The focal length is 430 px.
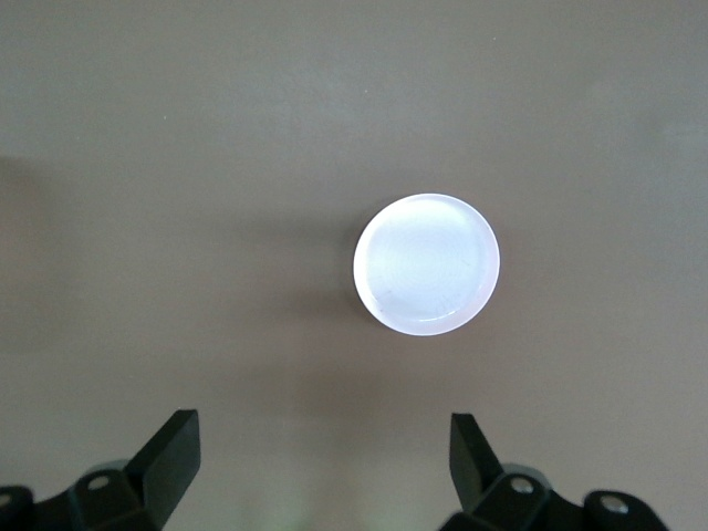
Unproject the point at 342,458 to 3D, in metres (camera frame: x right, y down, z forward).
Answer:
(-0.021, 0.282, 0.630)

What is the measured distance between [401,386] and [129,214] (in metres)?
0.425

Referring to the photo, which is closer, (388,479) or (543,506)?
(543,506)

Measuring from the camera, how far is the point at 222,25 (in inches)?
19.23

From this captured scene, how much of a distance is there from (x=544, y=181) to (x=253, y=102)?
0.372 metres

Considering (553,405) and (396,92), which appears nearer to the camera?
(396,92)

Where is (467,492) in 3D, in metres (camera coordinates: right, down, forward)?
(0.032, 0.066, 0.124)

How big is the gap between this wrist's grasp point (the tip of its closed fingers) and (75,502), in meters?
0.085

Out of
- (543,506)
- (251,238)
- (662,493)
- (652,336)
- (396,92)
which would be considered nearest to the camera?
(543,506)

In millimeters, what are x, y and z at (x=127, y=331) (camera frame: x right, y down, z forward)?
(-309, 86, 574)

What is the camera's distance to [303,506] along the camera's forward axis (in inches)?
25.57

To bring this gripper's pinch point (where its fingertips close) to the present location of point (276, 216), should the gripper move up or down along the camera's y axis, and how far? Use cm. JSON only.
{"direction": "up", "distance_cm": 12.4}

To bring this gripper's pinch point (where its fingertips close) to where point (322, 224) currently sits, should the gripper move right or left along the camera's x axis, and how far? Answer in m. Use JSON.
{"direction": "left", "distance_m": 0.033}

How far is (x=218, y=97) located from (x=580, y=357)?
1.930 feet

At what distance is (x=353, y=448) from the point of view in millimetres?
626

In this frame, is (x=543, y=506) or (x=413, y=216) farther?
(x=413, y=216)

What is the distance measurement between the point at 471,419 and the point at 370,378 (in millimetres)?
475

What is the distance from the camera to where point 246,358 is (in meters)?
0.588

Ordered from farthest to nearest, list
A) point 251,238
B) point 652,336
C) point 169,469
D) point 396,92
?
point 652,336 > point 251,238 > point 396,92 > point 169,469

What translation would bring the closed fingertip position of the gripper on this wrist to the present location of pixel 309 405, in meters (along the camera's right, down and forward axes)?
(-0.057, 0.136, 0.444)

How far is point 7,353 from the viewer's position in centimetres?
57.8

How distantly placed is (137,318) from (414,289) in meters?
0.371

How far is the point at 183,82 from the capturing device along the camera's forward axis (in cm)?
50.2

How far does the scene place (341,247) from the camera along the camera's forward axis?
55.3 centimetres

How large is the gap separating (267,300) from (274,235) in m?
0.089

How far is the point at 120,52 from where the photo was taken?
493mm

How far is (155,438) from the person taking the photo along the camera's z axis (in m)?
0.128
